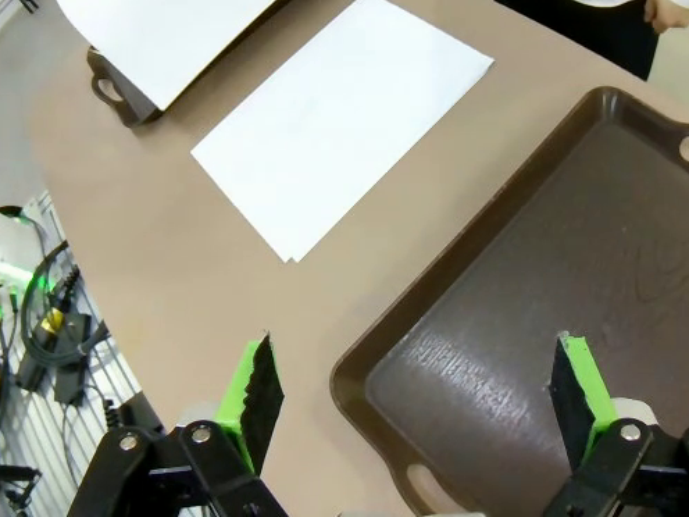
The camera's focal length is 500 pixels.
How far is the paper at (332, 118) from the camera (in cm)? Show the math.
Physical size ≈ 30.6 cm
Edges: (240, 211), (427, 24)
Size in the image = sqrt((427 - 240)^2 + (211 - 24)^2) = 264 px
Depth = focal length * physical size / size in the image = 500 * 30.6 / 264 = 58.0 cm
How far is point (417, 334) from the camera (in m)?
0.418
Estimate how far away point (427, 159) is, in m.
0.497
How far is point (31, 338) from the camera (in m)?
0.638
